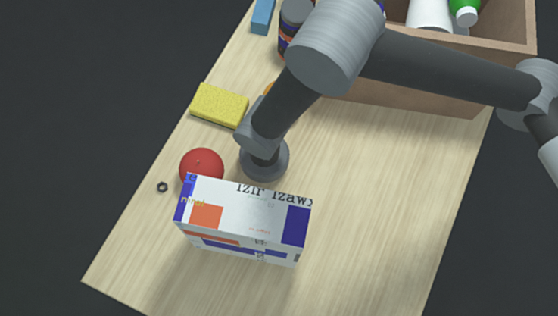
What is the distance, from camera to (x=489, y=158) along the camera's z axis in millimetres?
1579

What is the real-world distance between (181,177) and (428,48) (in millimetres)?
447

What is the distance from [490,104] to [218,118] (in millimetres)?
444

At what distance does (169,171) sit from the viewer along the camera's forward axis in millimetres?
802

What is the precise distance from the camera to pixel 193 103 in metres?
0.820

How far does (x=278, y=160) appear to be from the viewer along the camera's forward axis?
777 millimetres

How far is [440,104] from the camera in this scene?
81.4 cm

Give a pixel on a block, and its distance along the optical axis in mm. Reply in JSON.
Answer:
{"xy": [263, 11], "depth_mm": 874}

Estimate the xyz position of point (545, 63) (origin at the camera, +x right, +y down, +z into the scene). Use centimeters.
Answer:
(33.2, -11.8, 57.5)

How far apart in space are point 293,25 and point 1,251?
1191mm

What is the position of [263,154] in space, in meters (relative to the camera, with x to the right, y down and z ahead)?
(-0.023, -0.004, 0.673)

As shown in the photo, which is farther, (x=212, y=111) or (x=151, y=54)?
(x=151, y=54)

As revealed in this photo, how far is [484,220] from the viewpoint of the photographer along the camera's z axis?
1.505 metres

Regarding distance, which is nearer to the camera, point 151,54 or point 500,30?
point 500,30

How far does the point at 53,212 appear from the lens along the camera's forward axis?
1479 mm

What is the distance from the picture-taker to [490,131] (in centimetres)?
161.3

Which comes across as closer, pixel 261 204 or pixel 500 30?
pixel 261 204

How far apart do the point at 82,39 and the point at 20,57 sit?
0.212 m

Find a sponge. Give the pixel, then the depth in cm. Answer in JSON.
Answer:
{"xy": [219, 106], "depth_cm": 81.9}

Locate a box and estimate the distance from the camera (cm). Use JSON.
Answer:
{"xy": [243, 220], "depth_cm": 57.6}
